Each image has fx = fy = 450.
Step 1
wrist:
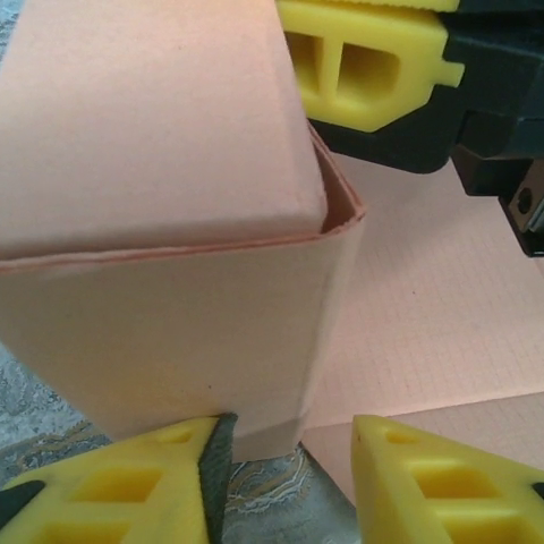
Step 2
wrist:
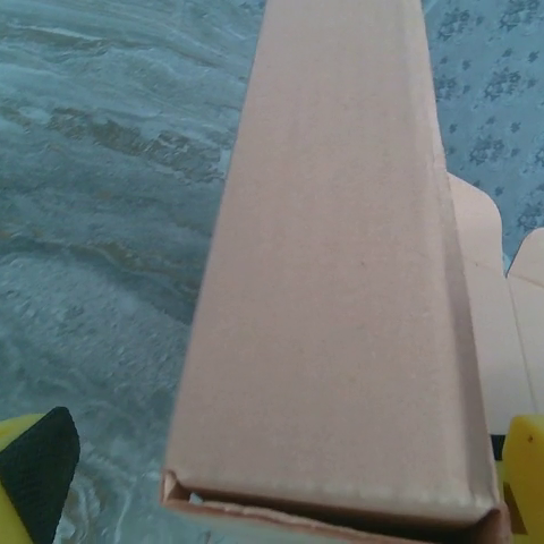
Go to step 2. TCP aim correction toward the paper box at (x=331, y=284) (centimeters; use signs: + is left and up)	(-0.7, 3.9)
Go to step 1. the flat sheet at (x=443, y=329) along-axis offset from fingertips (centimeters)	7.1
